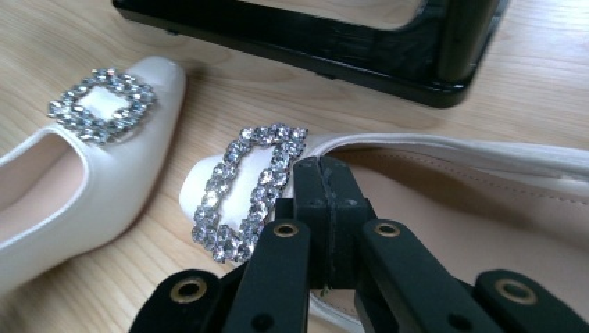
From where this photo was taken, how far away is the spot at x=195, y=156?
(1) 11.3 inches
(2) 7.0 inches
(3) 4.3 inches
(2)
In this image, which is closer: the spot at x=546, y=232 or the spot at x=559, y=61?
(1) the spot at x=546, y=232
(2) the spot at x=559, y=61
(1)
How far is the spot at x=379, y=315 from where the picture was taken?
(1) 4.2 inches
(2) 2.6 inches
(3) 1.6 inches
(2)
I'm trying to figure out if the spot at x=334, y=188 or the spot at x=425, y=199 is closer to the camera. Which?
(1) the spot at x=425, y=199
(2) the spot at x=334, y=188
(2)
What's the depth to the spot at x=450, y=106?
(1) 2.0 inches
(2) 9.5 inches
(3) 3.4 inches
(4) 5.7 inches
(4)
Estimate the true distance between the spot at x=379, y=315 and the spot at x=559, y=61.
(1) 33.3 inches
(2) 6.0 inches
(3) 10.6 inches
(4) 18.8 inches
(2)
